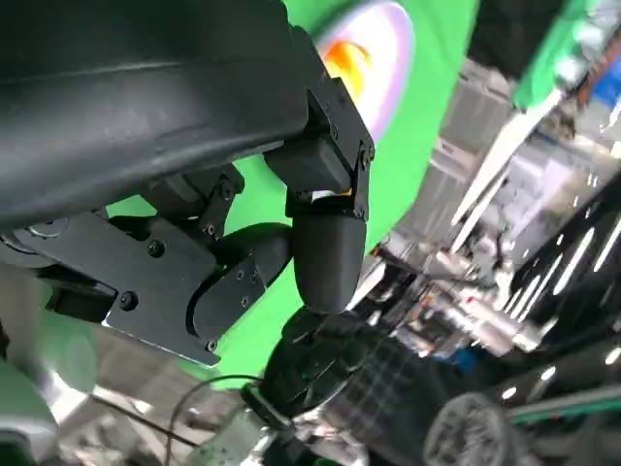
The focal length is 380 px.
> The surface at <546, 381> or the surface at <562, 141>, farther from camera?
surface at <562, 141>
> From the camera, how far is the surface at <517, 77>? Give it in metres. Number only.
1.01
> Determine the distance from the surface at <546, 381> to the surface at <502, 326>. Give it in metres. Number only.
1.97
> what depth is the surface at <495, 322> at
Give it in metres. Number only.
2.73
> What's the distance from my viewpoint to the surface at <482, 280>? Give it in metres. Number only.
2.82
